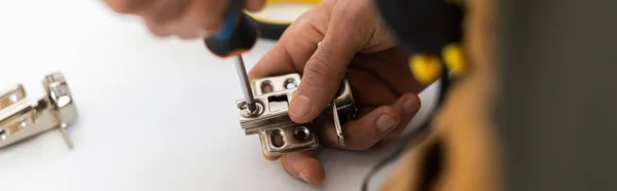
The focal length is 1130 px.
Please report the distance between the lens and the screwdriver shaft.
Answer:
634 millimetres
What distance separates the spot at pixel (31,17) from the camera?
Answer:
773 millimetres
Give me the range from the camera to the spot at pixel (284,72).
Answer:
704 millimetres
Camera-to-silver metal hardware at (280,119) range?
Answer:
662 millimetres
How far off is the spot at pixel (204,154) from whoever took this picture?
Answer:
679 millimetres
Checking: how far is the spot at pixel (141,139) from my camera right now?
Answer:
689 millimetres
